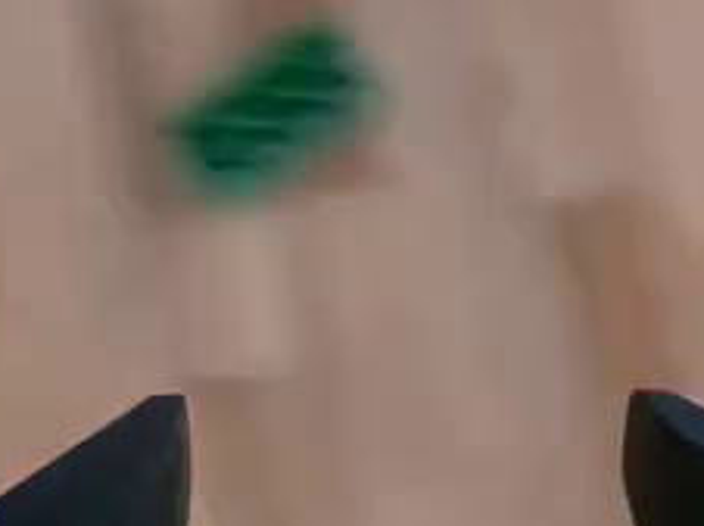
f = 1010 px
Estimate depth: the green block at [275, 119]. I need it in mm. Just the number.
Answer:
320
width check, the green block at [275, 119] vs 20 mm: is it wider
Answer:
Yep.
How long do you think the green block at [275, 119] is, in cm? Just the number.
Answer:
6.5
